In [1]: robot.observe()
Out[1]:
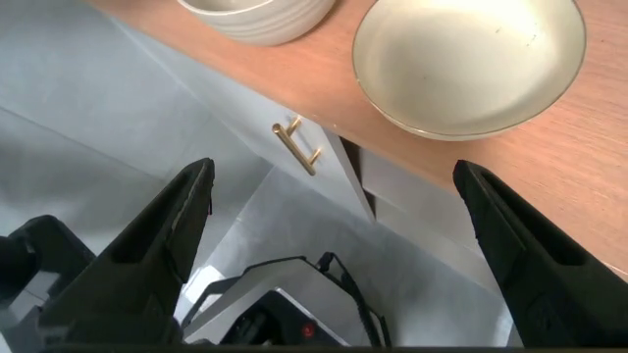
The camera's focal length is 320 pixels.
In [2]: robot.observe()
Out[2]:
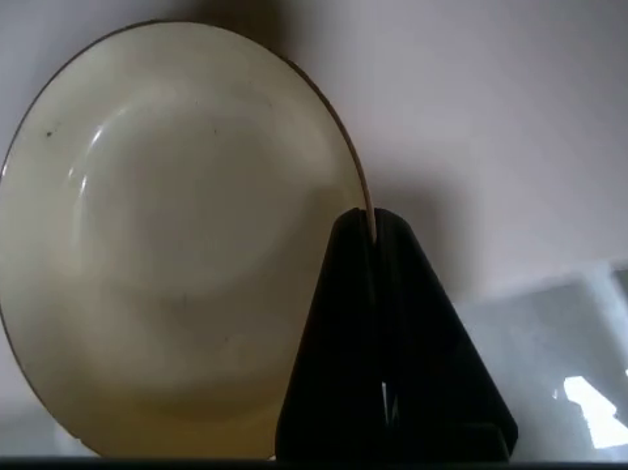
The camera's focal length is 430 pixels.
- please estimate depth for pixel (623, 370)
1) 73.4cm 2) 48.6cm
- 2
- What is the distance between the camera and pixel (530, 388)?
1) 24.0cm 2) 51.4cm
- 2
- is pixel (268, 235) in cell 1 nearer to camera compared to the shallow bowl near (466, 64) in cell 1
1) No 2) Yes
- 1
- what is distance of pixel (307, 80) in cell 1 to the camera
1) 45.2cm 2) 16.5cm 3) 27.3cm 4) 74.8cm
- 3
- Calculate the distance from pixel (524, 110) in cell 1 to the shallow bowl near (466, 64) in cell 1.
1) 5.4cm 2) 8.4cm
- 1
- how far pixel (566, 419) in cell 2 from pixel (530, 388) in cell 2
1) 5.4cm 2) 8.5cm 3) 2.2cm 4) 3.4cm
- 1
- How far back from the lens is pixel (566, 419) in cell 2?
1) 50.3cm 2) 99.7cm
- 1
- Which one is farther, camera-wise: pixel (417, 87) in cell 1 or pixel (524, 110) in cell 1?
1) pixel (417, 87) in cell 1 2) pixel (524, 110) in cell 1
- 1
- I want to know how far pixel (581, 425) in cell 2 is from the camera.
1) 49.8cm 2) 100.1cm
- 1
